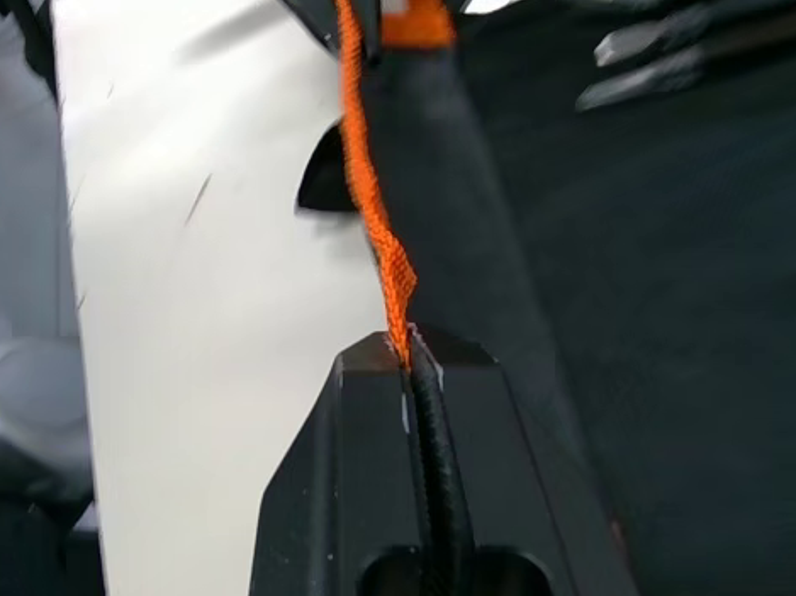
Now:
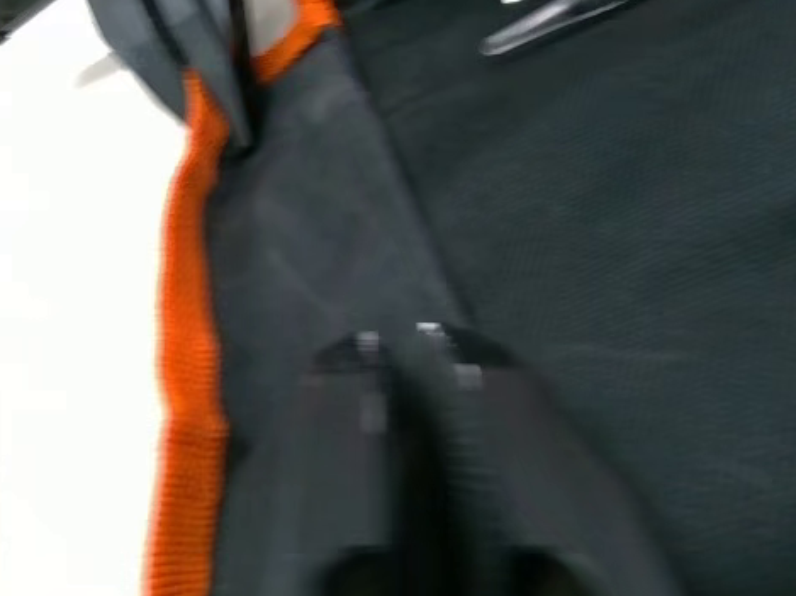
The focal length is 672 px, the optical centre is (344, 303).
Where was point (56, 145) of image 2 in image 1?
[160, 121]
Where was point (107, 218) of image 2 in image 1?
[212, 197]
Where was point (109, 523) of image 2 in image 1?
[219, 451]
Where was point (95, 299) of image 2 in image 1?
[202, 267]
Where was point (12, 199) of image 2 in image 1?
[118, 164]
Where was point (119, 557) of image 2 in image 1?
[228, 478]
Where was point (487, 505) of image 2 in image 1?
on the gripper
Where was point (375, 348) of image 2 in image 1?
moved
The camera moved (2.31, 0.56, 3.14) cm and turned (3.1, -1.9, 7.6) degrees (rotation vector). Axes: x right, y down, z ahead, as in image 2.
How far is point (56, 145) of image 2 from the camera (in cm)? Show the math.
Match in image 1: (160, 121)
Lens distortion: small
Corrected for the turn = (160, 121) rotated by (-3.1, 1.9, -7.6) degrees = (166, 185)
Disparity in x = 166 - 56 = 110 px
Pixels from centre = 166 - 344 = -178 px
Depth = (focal length × move right - pixels from centre × move ahead) / disparity = (672 × 2.31 - (-178) × 3.14) / 110 = (1552.32 - (-558.92)) / 110 = 2111.24 / 110 = 19.2 cm
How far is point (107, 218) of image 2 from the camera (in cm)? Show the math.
Match in image 1: (212, 197)
Lens distortion: small
Corrected for the turn = (212, 197) rotated by (-3.1, 1.9, -7.6) degrees = (225, 251)
Disparity in x = 225 - 107 = 118 px
Pixels from centre = 225 - 344 = -119 px
Depth = (focal length × move right - pixels from centre × move ahead) / disparity = (672 × 2.31 - (-119) × 3.14) / 118 = (1552.32 - (-373.66)) / 118 = 1925.98 / 118 = 16.3 cm
